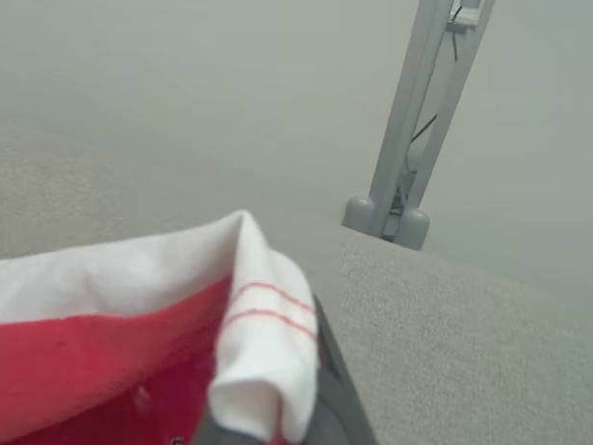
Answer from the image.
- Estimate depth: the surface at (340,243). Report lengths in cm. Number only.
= 37.1
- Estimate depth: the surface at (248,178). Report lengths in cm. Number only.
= 71.0
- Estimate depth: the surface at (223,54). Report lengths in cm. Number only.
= 63.1
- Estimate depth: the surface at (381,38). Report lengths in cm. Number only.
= 56.6
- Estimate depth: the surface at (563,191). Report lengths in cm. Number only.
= 58.2
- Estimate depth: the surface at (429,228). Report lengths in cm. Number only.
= 67.5
